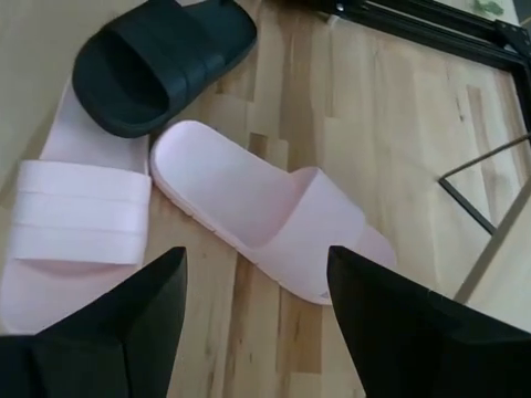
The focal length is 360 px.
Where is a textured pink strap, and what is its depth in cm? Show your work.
Pixel: (80, 213)
Endpoints: (15, 208), (147, 220)
Size in pixels = √((147 - 15)² + (220 - 208)²) = 133 px
Physical size ≈ 9.3 cm
Distance from the camera = focal length × physical size / size in pixels = 360 × 9.3 / 133 = 25.2 cm
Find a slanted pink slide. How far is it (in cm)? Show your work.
Pixel: (281, 213)
Endpoints: (239, 250), (301, 169)
Size in pixels = √((301 - 239)² + (250 - 169)²) = 102 px
Physical size ≈ 9.4 cm
Distance from the camera = focal length × physical size / size in pixels = 360 × 9.4 / 102 = 33.2 cm
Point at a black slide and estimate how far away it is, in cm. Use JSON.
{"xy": [168, 48], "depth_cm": 30.6}
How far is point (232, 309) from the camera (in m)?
0.314
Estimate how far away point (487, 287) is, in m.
0.213
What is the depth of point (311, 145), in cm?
40.2
